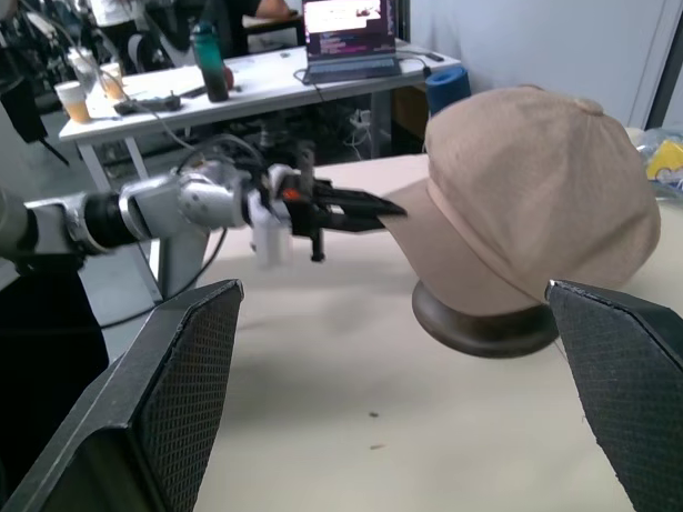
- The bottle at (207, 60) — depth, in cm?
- Along the camera's viewing axis, the bottle at (207, 60) is 114.4 cm out.
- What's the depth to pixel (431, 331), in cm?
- Relative to the camera, pixel (431, 331) sits at a depth of 43.5 cm.
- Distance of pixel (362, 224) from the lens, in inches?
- The range from the camera to pixel (362, 224) is 16.7 in.
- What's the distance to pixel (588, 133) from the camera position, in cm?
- From the lens, pixel (588, 133) is about 34.1 cm away.
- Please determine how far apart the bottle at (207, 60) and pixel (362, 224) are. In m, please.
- Measured point to point, the bottle at (207, 60) and pixel (362, 224) are 0.947 m apart.
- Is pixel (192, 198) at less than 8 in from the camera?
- no
